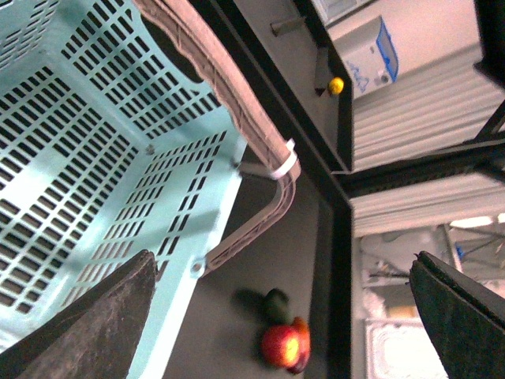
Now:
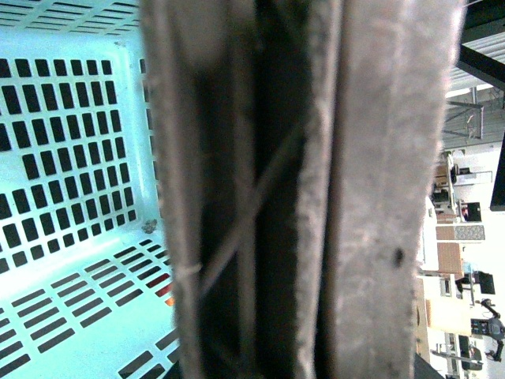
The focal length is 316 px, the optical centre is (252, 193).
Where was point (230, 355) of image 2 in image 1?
moved
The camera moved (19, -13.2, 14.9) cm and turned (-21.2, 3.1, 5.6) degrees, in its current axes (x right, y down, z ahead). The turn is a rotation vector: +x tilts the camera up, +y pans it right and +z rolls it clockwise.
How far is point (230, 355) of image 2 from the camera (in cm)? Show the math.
In image 1: it moved, so can't triangulate
Estimated depth ≈ 6.1 cm
